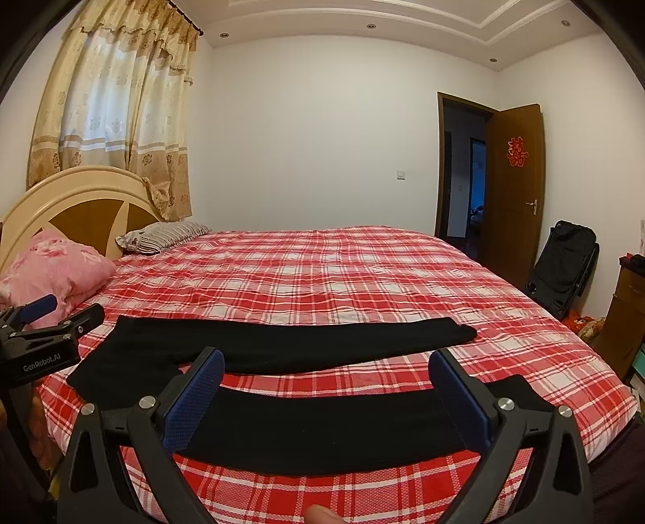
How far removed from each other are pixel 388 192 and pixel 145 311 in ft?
7.678

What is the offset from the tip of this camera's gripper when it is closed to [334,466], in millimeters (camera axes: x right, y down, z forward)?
(9, 177, 90)

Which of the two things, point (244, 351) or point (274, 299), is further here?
point (274, 299)

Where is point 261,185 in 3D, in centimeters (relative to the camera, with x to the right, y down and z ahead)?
(-62.4, -89.4, 224.7)

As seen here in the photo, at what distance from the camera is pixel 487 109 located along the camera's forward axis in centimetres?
196.0

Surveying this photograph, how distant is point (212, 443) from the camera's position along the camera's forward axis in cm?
24.5

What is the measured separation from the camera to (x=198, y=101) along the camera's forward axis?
1.848m

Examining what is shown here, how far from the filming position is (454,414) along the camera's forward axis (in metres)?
0.081

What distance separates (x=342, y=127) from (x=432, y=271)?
1900 millimetres

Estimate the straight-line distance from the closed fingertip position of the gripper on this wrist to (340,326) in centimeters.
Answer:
41.8

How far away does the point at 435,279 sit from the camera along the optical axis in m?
0.804

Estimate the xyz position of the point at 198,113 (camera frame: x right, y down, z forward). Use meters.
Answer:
(-1.313, -1.691, 1.901)

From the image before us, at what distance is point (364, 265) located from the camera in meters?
0.941

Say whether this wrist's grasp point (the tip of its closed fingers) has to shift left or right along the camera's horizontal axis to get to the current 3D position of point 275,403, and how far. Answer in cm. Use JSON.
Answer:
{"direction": "left", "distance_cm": 7.3}

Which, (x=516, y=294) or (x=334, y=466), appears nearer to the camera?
(x=334, y=466)

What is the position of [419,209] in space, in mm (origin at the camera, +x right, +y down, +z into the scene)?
(1000, -719, 2426)

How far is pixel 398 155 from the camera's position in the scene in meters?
2.225

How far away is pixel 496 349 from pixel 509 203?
8.493 ft

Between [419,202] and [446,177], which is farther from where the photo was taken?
[446,177]

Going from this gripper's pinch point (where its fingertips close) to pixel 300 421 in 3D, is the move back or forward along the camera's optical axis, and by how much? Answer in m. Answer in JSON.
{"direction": "forward", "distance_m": 0.159}

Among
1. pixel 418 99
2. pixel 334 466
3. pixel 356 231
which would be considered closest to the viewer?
pixel 334 466

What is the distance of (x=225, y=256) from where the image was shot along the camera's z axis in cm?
103.5

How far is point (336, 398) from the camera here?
1.085ft

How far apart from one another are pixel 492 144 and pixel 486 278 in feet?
8.302

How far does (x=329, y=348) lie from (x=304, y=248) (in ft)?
2.521

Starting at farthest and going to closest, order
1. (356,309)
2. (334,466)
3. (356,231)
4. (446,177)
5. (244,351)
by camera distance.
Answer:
(446,177), (356,231), (356,309), (244,351), (334,466)

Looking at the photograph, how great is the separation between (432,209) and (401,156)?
0.659 m
